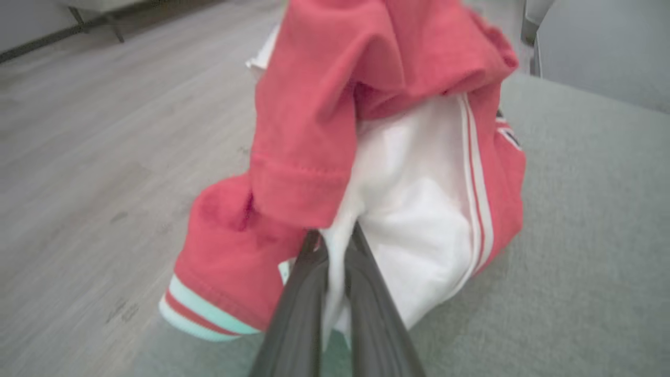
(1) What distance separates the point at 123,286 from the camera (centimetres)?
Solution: 49.0cm.
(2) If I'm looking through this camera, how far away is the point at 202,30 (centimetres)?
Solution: 129.8cm.
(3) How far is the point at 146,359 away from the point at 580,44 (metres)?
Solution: 1.069m.
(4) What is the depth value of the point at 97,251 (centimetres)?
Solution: 53.2cm.
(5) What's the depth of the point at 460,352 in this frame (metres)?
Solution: 0.118m.
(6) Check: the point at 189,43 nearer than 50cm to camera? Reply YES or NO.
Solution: NO.
